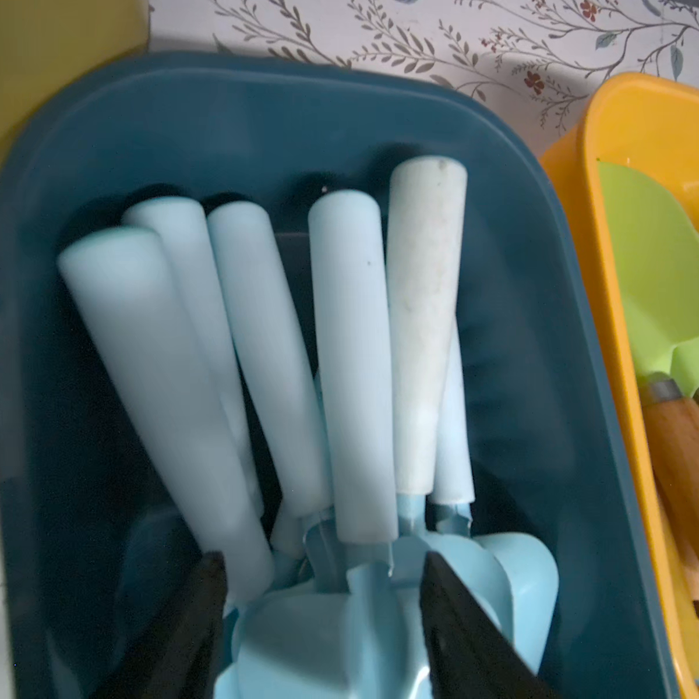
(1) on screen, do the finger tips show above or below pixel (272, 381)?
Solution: below
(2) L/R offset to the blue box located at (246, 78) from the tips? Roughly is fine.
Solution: 2 centimeters left
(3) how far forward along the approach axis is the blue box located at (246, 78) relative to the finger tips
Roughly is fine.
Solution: 6 centimeters
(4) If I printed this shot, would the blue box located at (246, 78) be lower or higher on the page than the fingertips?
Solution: higher
